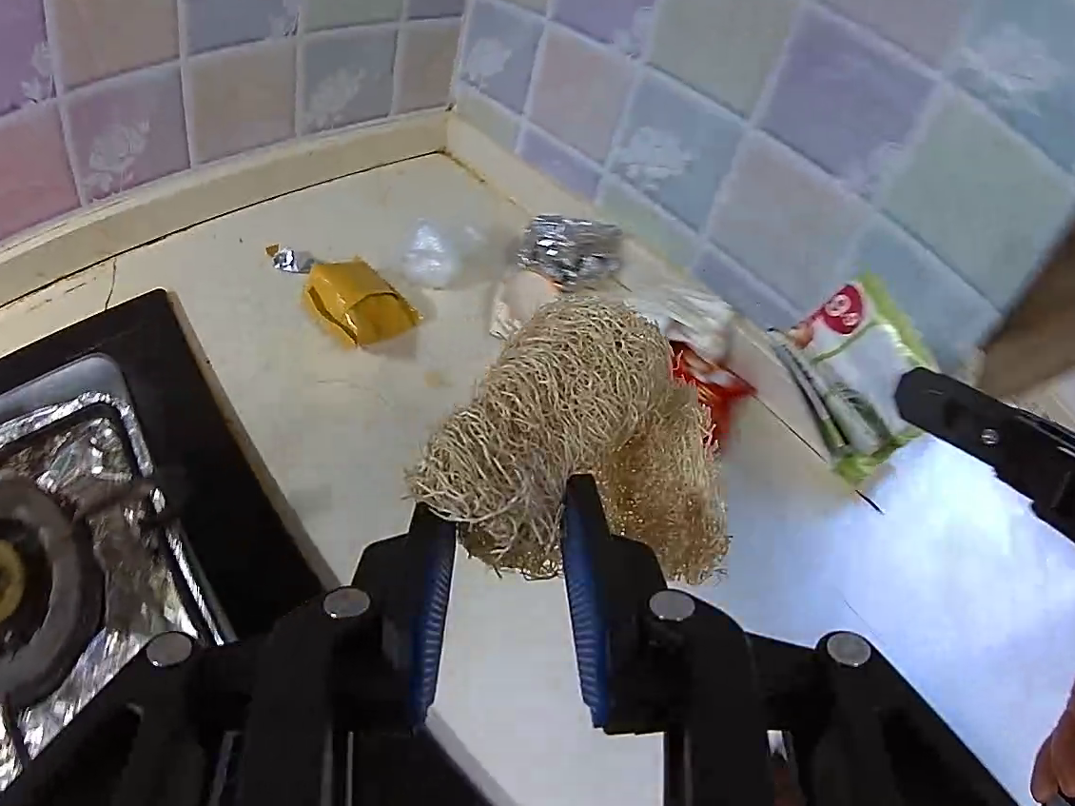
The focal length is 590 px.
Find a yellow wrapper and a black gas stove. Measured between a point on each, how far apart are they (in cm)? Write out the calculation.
Yellow wrapper: at (349, 297), depth ~ 36.4 cm
Black gas stove: at (96, 460), depth ~ 27.7 cm
Gap in the image plane ~ 16.8 cm
Depth gap = 36.4 - 27.7 = 8.7 cm
Distance = sqrt(gap in the image plane**2 + depth gap**2) = sqrt(16.8**2 + 8.7**2) = 18.9 cm
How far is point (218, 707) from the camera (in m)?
0.062
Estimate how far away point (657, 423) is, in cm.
13.9
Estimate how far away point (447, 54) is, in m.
0.520
